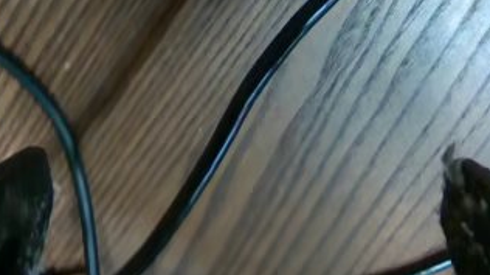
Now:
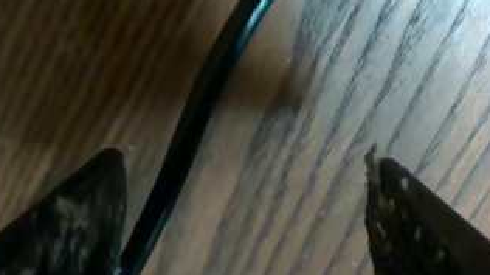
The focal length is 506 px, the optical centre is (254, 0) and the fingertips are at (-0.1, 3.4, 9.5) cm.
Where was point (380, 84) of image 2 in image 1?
[376, 105]
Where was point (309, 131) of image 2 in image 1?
[323, 132]
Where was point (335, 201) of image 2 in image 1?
[335, 186]
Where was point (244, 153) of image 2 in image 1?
[276, 143]
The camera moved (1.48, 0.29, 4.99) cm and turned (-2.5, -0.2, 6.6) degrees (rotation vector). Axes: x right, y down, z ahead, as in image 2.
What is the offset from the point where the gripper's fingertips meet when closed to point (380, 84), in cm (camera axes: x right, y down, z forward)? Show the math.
In image 1: (376, 105)
Lens distortion: small
Without the rotation = (376, 105) rotated by (2.5, 0.2, -6.6) degrees = (387, 68)
Parallax in y = 68 - 84 = -16 px
Pixels from centre = 68 - 0 = 68 px
Depth = (focal length * move down - pixels from centre * move ahead) / parallax = (506 * 0.29 - 68 * 4.99) / (-16) = (146.74 - 339.32) / (-16) = -192.58 / (-16) = 12.0 cm
Right of the camera = (x - centre x) * depth / focal length = (380 - 254) * 12.0 / 506 = 3.0 cm
Down from the camera = (y - centre y) * depth / focal length = (84 - 0) * 12.0 / 506 = 2.0 cm
From the fingertips = (right, down, depth) - fingertips = (3.0, 2.0, 12.0) - (-0.1, 3.4, 9.5) = (3.1, -1.4, 2.5) cm
Between the fingers? no
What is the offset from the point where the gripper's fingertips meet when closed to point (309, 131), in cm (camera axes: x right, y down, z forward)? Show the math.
In image 1: (323, 132)
Lens distortion: small
Without the rotation = (323, 132) rotated by (2.5, 0.2, -6.6) degrees = (337, 100)
Parallax in y = 100 - 131 = -31 px
Pixels from centre = 100 - 0 = 100 px
Depth = (focal length * move down - pixels from centre * move ahead) / parallax = (506 * 0.29 - 100 * 4.99) / (-31) = (146.74 - 499) / (-31) = -352.26 / (-31) = 11.4 cm
Right of the camera = (x - centre x) * depth / focal length = (309 - 254) * 11.4 / 506 = 1.2 cm
Down from the camera = (y - centre y) * depth / focal length = (131 - 0) * 11.4 / 506 = 3.0 cm
From the fingertips = (right, down, depth) - fingertips = (1.2, 3.0, 11.4) - (-0.1, 3.4, 9.5) = (1.3, -0.4, 1.9) cm
Between the fingers? no
